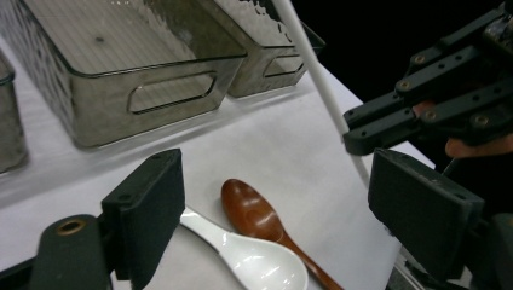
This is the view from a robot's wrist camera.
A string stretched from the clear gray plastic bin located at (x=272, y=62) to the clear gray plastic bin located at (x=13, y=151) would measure 24.8 cm.
